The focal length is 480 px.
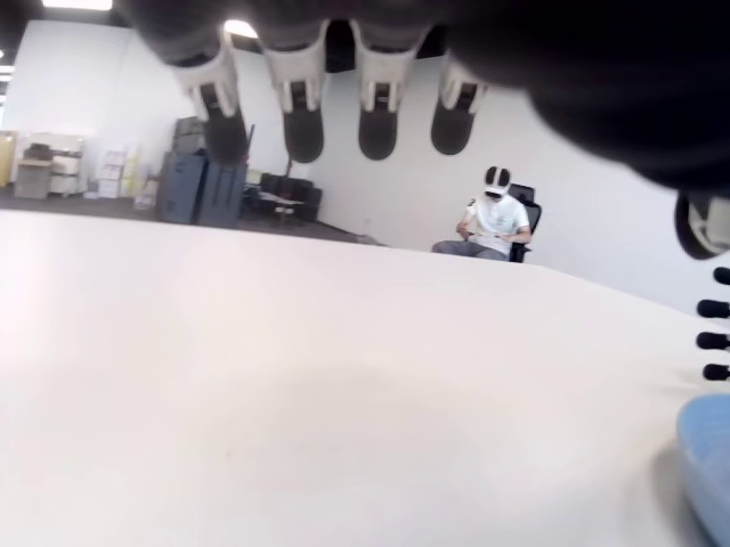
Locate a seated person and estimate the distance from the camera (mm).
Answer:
(493, 222), 3341 mm

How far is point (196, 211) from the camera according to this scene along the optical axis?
464.6cm

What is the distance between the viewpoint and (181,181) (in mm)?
4532
